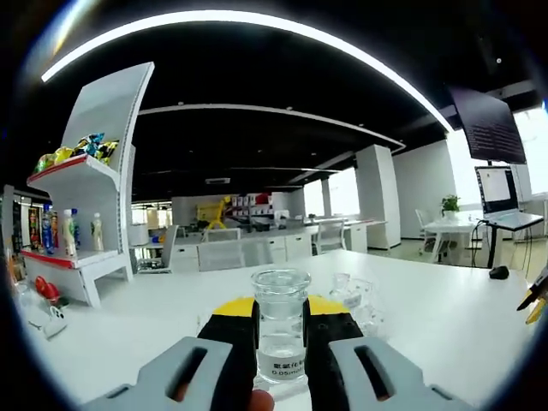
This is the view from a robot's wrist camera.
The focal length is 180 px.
The additional distance from the camera to the point at (x=401, y=181), beyond the chemical reagent bottle located at (x=280, y=324), is 14.1 ft.
In camera coordinates, the point at (x=358, y=158) has a depth of 14.2 ft.
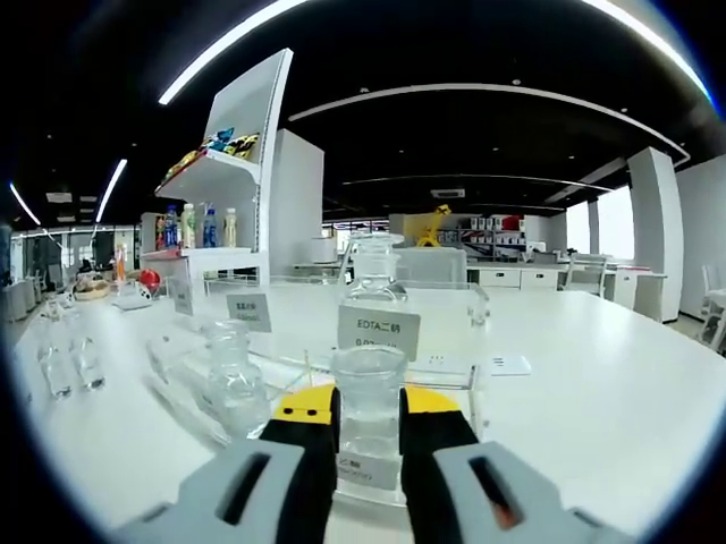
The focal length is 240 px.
In camera coordinates, the white label card located at (x=379, y=331) has a depth of 0.4 ft.
